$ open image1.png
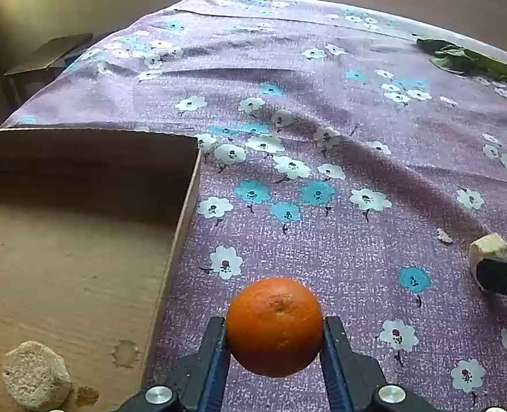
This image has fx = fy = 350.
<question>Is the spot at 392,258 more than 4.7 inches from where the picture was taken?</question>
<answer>yes</answer>
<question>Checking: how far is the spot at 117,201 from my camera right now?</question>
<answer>8.3 inches</answer>
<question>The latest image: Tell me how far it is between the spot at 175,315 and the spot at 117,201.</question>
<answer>3.4 inches</answer>
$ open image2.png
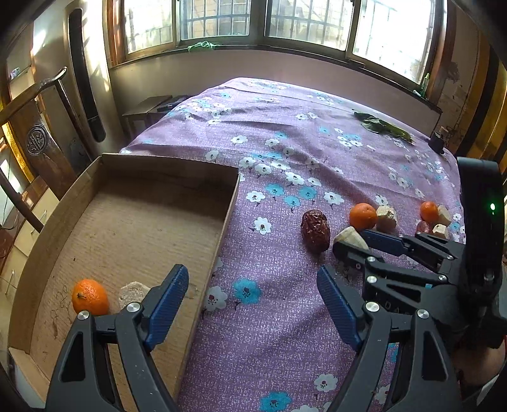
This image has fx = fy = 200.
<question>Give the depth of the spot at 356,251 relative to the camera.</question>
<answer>5.8 inches</answer>
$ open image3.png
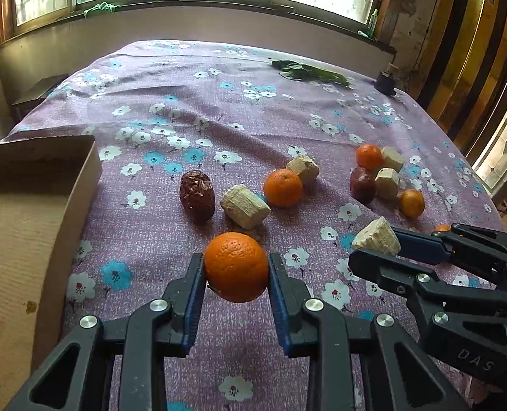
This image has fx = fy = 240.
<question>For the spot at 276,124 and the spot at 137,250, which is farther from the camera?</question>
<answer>the spot at 276,124</answer>
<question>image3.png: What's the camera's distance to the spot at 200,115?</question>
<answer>10.4 inches</answer>
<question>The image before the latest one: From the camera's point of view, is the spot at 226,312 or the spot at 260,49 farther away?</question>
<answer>the spot at 260,49</answer>
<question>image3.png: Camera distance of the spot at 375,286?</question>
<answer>6.9 inches</answer>
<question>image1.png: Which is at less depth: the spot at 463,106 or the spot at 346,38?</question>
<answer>the spot at 463,106</answer>
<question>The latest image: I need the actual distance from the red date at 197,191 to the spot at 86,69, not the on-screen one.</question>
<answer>17.1 inches</answer>
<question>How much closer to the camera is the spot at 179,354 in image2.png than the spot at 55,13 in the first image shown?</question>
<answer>45.4 inches</answer>
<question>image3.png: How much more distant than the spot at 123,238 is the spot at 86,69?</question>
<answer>7.0 inches</answer>
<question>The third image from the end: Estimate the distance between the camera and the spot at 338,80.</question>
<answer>13.3 inches</answer>
